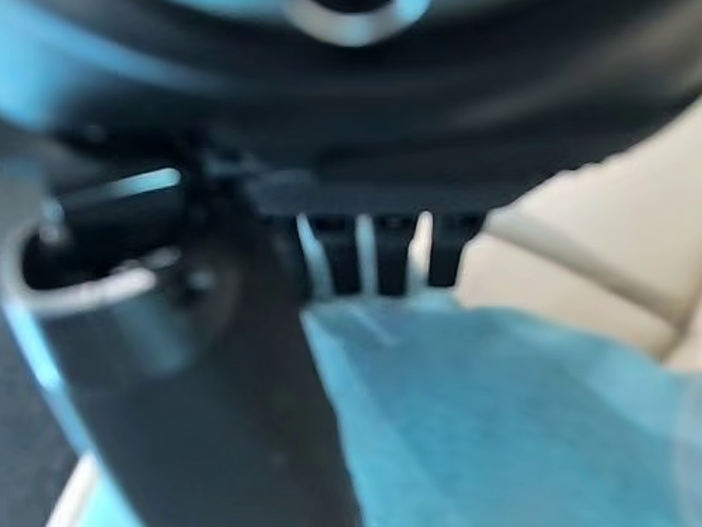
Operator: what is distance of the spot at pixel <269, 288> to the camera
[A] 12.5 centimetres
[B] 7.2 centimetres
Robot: B
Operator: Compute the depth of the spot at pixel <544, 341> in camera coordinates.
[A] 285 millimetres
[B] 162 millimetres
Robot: B
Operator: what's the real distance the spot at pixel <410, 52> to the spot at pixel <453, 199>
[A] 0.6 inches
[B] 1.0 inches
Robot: B
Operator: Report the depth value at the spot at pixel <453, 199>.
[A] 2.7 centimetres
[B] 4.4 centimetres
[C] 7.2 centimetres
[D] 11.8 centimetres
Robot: C
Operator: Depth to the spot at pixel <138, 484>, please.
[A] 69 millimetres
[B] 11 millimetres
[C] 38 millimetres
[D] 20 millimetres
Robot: A
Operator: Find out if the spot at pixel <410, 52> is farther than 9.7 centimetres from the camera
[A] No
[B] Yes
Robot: A
